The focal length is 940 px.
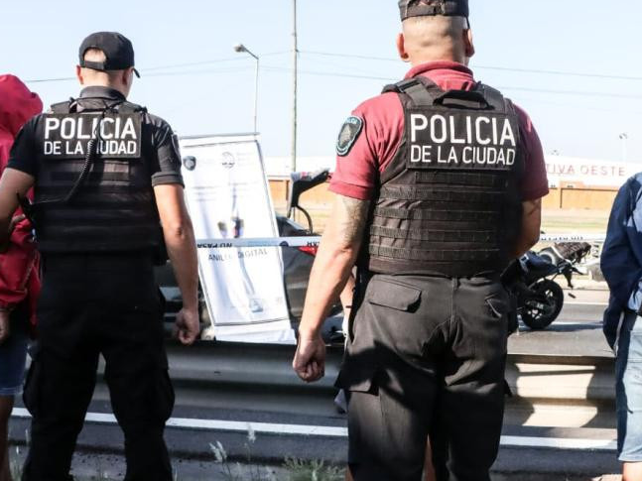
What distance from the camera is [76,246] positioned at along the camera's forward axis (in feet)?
11.0

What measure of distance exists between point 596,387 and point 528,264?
15.1ft

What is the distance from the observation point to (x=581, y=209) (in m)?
58.8

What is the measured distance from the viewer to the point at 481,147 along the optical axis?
2735 mm

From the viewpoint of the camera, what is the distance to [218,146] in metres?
9.25

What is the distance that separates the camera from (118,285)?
3.34 meters

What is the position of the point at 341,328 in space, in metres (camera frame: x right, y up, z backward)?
(0.17, -0.70, -7.42)

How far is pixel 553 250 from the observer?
1036 centimetres

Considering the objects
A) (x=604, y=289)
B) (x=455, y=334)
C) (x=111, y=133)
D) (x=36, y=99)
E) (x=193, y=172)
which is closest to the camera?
(x=455, y=334)

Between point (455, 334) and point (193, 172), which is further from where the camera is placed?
point (193, 172)

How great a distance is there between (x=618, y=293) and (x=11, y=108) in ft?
8.31

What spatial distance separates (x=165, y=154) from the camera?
343 cm

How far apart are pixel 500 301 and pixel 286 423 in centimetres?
293

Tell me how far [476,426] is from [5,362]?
2.07 meters

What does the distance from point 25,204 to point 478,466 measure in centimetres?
185

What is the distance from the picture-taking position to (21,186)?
11.3ft

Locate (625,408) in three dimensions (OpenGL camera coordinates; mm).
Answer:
(1063, -586, -3171)

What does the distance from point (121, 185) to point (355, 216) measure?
1015mm

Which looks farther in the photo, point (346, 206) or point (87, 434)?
point (87, 434)

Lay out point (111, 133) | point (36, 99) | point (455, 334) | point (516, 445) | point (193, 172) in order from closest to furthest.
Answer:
1. point (455, 334)
2. point (111, 133)
3. point (36, 99)
4. point (516, 445)
5. point (193, 172)

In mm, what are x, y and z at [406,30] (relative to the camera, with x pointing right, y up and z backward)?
(264, 648, -2895)

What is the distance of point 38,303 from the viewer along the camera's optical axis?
3.43 metres

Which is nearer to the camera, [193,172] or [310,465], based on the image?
[310,465]
